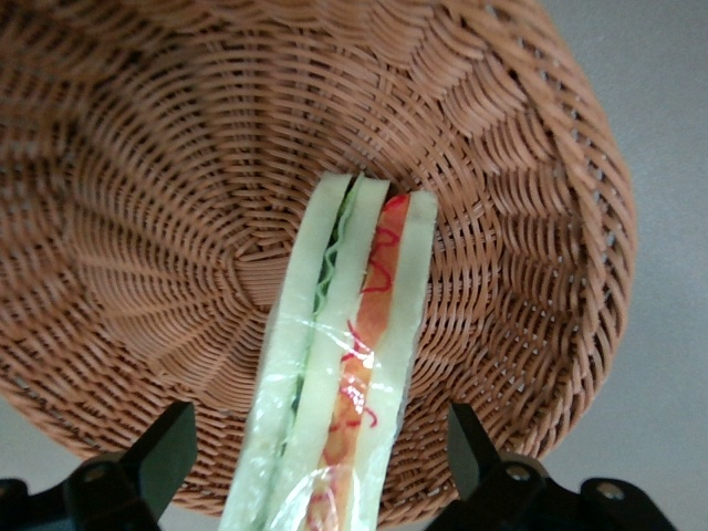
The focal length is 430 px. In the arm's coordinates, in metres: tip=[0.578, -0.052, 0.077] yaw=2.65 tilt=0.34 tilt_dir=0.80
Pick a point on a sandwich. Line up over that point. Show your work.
Sandwich: pixel (344, 365)
Spot straight below the gripper: (325, 408)
Gap right in the image ≈ 0.009 m
Gap up in the image ≈ 0.026 m
Image right, in the arm's axes = (cos(yaw), sin(yaw)) = (cos(2.65), sin(2.65)) = (-0.882, 0.472)
Image up, in the arm's axes = (-sin(yaw), cos(yaw)) = (-0.472, -0.882)
Move = gap right * image right + gap up * image up = 0.009 * (-0.882, 0.472) + 0.026 * (-0.472, -0.882) = (-0.020, -0.019) m
Goal = tip + move = (0.578, -0.052) + (-0.020, -0.019) = (0.558, -0.071) m
Length of the move = sqrt((-0.020)^2 + (-0.019)^2) = 0.028 m
Already lined up (within 0.02 m)? 0.028 >= 0.02, so no
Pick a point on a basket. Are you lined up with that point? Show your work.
Basket: pixel (155, 210)
Spot straight below the gripper: (325, 408)
Gap right in the image ≈ -0.088 m
Gap up in the image ≈ 0.055 m
Image right, in the arm's axes = (cos(yaw), sin(yaw)) = (cos(2.65), sin(2.65)) = (-0.882, 0.472)
Image up, in the arm's axes = (-sin(yaw), cos(yaw)) = (-0.472, -0.882)
Move = gap right * image right + gap up * image up = -0.088 * (-0.882, 0.472) + 0.055 * (-0.472, -0.882) = (0.052, -0.090) m
Goal = tip + move = (0.578, -0.052) + (0.052, -0.090) = (0.630, -0.142) m
Length of the move = sqrt(0.052^2 + (-0.090)^2) = 0.104 m
Lined up (within 0.02 m)? 0.104 >= 0.02, so no
